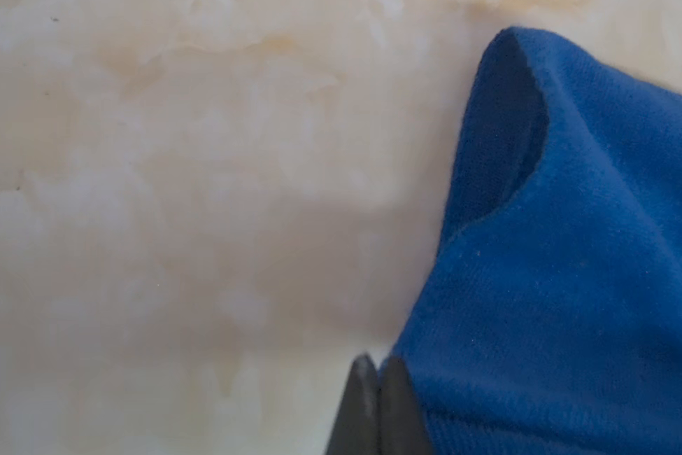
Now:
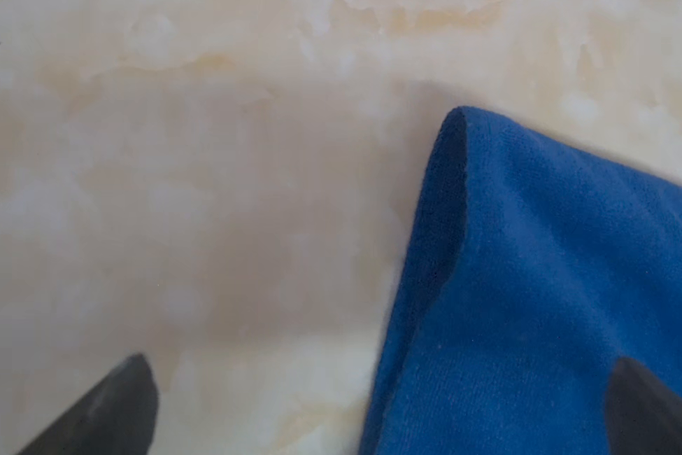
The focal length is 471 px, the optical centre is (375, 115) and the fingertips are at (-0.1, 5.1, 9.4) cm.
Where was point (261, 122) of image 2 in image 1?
[328, 111]
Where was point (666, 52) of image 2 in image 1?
out of view
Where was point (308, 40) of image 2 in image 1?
[380, 22]
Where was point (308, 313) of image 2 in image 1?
[376, 319]
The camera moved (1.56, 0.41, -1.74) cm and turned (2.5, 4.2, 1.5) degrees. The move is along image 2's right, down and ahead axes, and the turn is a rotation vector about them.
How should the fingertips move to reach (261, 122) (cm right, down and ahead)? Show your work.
Same point in image 1: (328, 111)
Lens distortion: small
With the camera's turn undone = (328, 111) rotated by (-2.5, -4.2, -1.5) degrees = (293, 133)
Disparity in x = 293 - 261 = 32 px
Pixels from centre = 293 - 375 = -82 px
Depth = (focal length * move right - pixels from centre * move ahead) / disparity = (471 * 1.56 - (-82) * (-1.74)) / 32 = (734.76 - 142.68) / 32 = 592.08 / 32 = 18.5 cm
Right of the camera = (x - centre x) * depth / focal length = (261 - 375) * 18.5 / 471 = -4.5 cm
Down from the camera = (y - centre y) * depth / focal length = (122 - 115) * 18.5 / 471 = 0.3 cm
Offset = (right, down, depth) - fingertips = (-4.5, 0.3, 18.5) - (-0.1, 5.1, 9.4) = (-4.4, -4.8, 9.1) cm
Between the fingers? no
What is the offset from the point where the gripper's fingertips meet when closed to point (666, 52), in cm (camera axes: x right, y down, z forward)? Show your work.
Same point in image 1: out of view, so can't triangulate
Depth by eye ~ 21.3 cm
Right of the camera ~ 13.2 cm
Down from the camera ~ -2.7 cm
Offset = (right, down, depth) - fingertips = (13.2, -2.7, 21.3) - (-0.1, 5.1, 9.4) = (13.3, -7.8, 11.9) cm
Between the fingers? no
